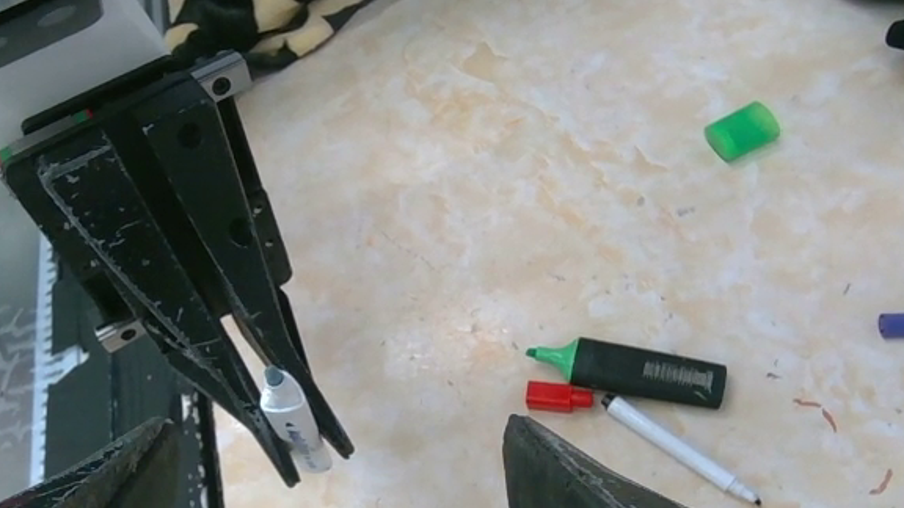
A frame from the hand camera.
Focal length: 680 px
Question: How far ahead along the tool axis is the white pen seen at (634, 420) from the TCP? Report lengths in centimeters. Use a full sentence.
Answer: The approach-axis offset between the TCP and the white pen seen at (634, 420) is 11 centimeters.

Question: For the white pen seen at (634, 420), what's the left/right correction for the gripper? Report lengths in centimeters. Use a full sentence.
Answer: Seen from the wrist camera, the white pen seen at (634, 420) is offset from the fingertips by 14 centimeters to the right.

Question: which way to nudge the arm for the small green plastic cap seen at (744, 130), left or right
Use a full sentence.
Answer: Relative to my fingers, the small green plastic cap seen at (744, 130) is on my right.

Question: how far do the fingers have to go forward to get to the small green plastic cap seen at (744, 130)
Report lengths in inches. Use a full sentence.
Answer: Counting only the direction the gripper points, the small green plastic cap seen at (744, 130) is ahead of the jaw tips by 10 inches.

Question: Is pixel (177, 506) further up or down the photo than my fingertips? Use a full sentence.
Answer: In the photo, pixel (177, 506) appears further down.

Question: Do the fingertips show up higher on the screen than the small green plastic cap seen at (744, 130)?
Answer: No.

